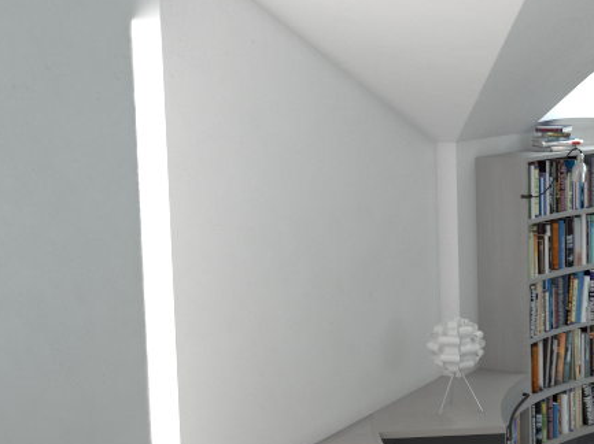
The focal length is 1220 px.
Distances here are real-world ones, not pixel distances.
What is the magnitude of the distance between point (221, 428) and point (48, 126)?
162 centimetres

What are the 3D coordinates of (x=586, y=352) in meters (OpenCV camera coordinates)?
(1.95, 0.88, 8.15)

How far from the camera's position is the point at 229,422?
19.0ft

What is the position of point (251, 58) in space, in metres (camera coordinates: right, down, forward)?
(-0.21, -0.78, 5.80)

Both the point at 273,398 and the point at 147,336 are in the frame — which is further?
the point at 273,398

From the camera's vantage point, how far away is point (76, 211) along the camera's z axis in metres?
5.63

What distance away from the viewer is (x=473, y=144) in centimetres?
763

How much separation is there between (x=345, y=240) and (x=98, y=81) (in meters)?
1.78

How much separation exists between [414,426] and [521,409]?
1.20 m

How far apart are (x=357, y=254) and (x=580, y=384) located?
2273mm

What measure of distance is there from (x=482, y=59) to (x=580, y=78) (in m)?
1.73

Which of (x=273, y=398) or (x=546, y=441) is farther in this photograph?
(x=546, y=441)

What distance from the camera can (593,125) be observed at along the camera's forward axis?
27.4ft

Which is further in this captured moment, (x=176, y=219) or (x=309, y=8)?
(x=309, y=8)

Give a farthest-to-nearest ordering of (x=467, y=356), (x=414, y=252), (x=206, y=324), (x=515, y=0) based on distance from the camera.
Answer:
(x=414, y=252) → (x=467, y=356) → (x=206, y=324) → (x=515, y=0)

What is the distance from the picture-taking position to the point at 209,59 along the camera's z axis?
5.52 meters

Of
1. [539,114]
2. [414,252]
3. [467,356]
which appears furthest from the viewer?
[539,114]

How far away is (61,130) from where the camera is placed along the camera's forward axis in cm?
562

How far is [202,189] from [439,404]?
230cm

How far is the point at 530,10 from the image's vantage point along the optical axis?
5.42 meters

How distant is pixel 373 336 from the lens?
22.7 feet

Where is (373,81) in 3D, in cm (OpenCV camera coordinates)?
(42, -77, 661)

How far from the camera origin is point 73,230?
5657 millimetres
